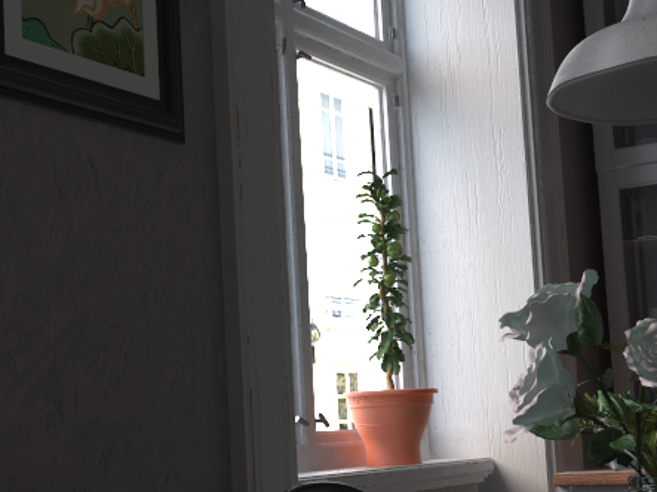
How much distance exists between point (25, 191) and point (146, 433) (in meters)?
0.47

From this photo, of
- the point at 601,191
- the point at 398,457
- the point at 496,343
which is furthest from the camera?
the point at 601,191

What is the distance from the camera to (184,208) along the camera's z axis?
2.39m

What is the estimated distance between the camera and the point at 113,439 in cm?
214

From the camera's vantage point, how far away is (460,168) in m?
3.96

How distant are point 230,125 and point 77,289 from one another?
53 cm

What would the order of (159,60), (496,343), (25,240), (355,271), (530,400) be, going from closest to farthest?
(530,400), (25,240), (159,60), (496,343), (355,271)

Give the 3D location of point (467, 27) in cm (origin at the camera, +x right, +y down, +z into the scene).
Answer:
(42, -66, 399)

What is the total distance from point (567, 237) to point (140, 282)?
2.13 m

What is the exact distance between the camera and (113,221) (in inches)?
87.1

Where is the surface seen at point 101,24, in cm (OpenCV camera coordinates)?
(-39, -38, 224)

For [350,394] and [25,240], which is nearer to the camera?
[25,240]

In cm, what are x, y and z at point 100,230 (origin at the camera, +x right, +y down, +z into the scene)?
(-38, -3, 218)

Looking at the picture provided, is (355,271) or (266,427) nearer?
(266,427)

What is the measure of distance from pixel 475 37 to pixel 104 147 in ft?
6.55

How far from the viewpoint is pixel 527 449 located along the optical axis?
377 cm

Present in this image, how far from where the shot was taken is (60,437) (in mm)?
2036

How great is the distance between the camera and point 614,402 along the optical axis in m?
1.28

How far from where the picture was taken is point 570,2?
437cm

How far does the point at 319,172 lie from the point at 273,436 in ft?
27.2

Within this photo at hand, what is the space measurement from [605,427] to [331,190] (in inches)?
381

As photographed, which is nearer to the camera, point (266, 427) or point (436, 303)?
point (266, 427)

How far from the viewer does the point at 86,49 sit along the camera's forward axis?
2.20 metres
